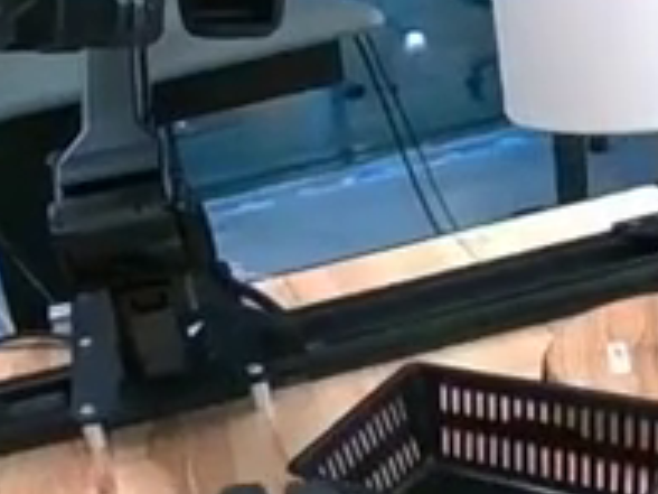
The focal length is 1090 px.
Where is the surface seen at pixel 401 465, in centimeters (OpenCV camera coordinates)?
(3.6, 11.2, 56.0)

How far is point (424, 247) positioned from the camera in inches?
34.68

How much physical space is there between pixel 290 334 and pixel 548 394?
0.754 ft

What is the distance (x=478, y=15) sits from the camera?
3720 mm

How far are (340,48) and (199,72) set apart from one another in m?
0.14

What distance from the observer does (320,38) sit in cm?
108.6

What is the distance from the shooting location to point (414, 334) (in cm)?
71.2

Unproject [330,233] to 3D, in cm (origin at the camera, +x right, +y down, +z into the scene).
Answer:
(-0.6, -3.6, 339.0)

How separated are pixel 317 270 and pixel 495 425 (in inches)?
13.14

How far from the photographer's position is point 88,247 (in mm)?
636

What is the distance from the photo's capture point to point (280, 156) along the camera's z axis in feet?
12.10

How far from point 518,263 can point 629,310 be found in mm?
135

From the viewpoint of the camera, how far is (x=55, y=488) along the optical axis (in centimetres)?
61.9

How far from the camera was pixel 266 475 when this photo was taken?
59.8cm

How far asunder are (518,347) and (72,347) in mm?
294

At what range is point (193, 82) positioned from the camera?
106.0 centimetres

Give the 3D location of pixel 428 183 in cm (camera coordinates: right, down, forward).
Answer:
(30.5, -19.9, 361.9)

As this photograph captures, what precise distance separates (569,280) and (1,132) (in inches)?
21.37
